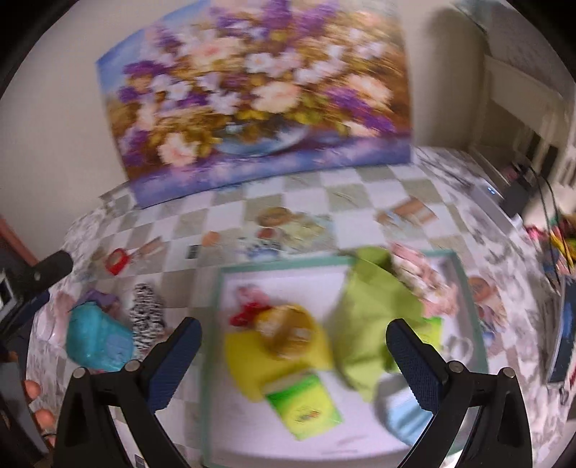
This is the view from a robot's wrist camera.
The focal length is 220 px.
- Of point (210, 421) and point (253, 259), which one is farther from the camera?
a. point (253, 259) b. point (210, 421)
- a. point (253, 259)
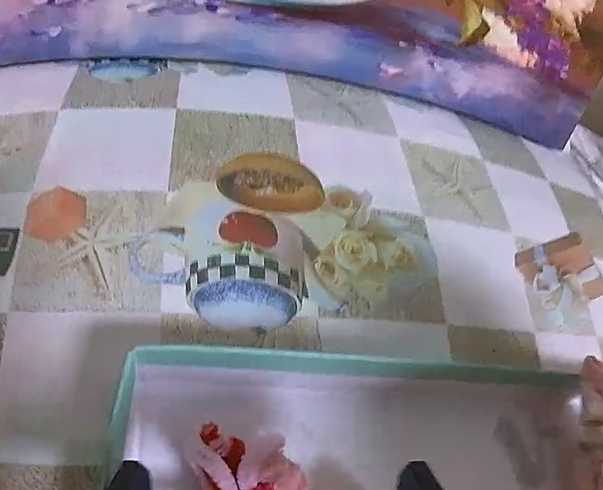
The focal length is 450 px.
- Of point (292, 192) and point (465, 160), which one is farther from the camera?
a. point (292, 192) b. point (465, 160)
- b. point (465, 160)
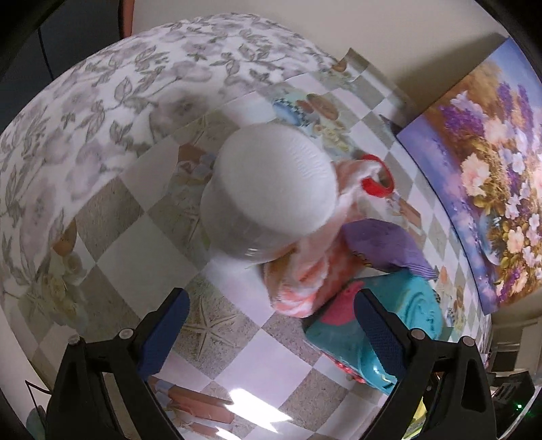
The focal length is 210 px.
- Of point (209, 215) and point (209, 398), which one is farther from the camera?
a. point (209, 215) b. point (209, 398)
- b. point (209, 398)
